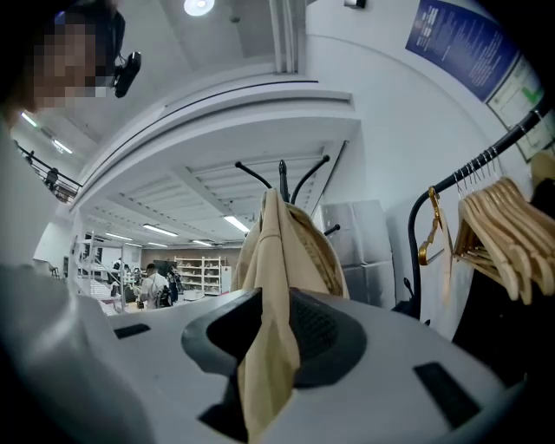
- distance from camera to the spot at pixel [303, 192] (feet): 7.8
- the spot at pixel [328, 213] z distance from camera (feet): 2.1
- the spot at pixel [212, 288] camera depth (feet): 17.1
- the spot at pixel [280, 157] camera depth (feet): 5.0
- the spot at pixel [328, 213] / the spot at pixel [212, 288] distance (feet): 20.8
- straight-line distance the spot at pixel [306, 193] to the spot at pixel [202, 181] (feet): 6.0
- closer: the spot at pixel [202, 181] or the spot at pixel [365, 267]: spot at pixel [365, 267]
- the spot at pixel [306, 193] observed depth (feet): 8.0
